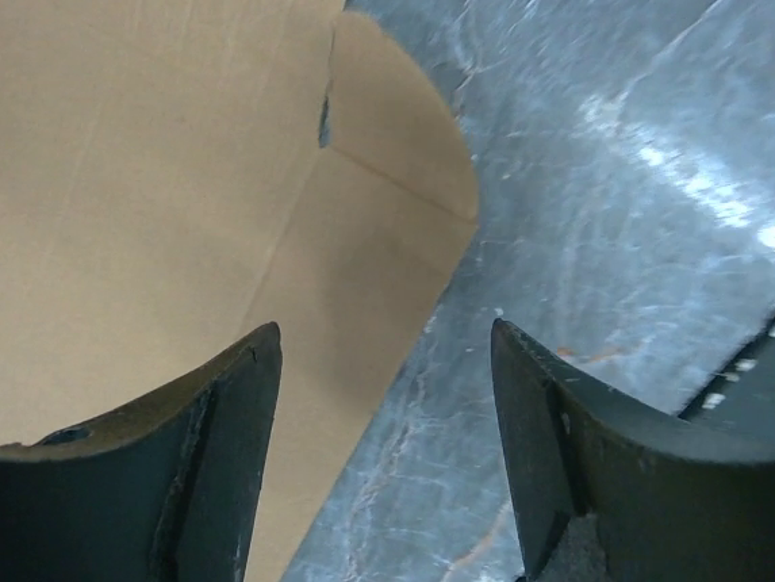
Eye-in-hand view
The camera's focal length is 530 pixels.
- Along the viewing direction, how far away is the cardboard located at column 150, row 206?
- Maybe 0.200m.
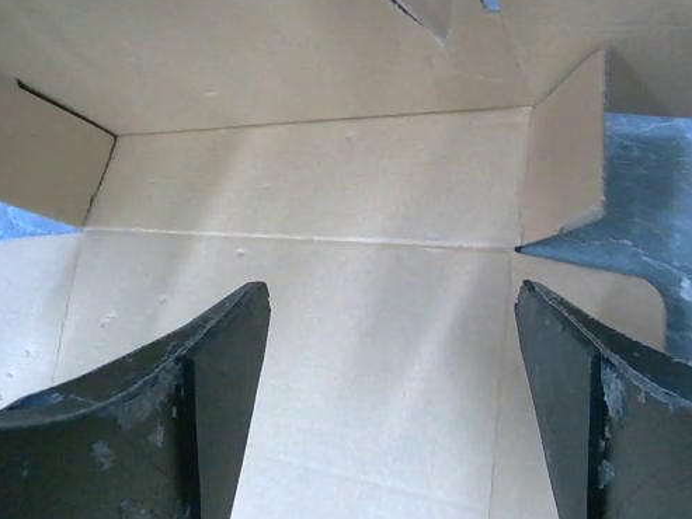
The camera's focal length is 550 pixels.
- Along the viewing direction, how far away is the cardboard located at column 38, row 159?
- Maybe 0.289m.
